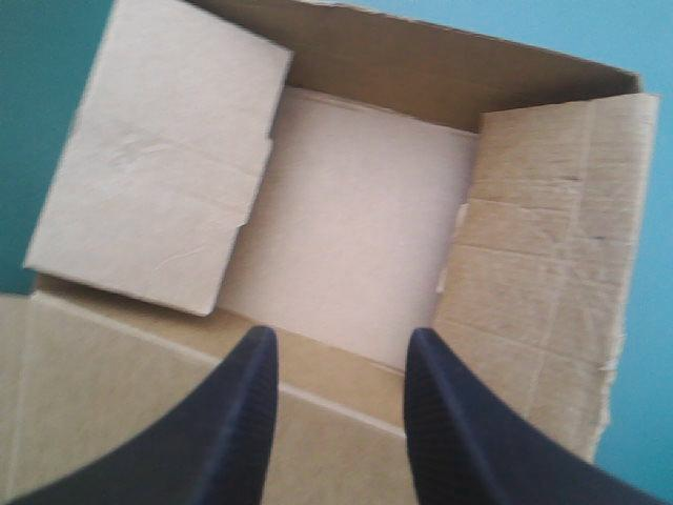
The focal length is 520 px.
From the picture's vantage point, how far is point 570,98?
0.279 m

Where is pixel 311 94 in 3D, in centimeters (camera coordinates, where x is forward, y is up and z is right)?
(37.7, 9.7, -1.7)

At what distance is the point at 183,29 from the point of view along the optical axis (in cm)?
27.7

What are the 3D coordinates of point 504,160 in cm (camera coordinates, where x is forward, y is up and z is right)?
(29.8, 3.9, 9.6)

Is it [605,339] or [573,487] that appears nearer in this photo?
[573,487]

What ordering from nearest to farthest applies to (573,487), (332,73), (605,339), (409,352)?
1. (573,487)
2. (409,352)
3. (605,339)
4. (332,73)

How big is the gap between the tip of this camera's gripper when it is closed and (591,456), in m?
0.159

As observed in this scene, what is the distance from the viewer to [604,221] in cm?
24.1

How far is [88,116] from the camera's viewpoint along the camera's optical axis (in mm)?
260

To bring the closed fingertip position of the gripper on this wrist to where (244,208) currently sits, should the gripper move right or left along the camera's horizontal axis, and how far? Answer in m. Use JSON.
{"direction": "left", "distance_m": 0.052}

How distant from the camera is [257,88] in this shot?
294 mm

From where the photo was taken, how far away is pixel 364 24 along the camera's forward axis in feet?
0.890

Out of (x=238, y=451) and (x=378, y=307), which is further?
(x=378, y=307)

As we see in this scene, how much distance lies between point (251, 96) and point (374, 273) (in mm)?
141

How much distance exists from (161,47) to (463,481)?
260 millimetres

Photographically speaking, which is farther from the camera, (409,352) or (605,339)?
(605,339)

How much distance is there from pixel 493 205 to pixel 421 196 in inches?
2.65

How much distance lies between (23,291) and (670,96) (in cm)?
47.2

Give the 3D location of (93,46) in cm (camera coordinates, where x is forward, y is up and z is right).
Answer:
(41.1, 14.2, -19.0)

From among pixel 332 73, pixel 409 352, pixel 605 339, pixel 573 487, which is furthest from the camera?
pixel 332 73

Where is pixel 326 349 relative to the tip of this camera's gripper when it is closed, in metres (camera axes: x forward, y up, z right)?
(0.213, -0.046, -0.007)

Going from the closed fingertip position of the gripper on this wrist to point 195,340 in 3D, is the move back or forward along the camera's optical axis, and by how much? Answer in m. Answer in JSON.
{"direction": "forward", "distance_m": 0.143}

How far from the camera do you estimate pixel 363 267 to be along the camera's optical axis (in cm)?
35.2

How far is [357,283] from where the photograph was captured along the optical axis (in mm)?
351

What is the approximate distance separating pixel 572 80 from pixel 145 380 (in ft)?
0.840

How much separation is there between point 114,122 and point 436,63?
17.3 cm

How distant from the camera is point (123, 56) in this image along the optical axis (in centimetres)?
26.5
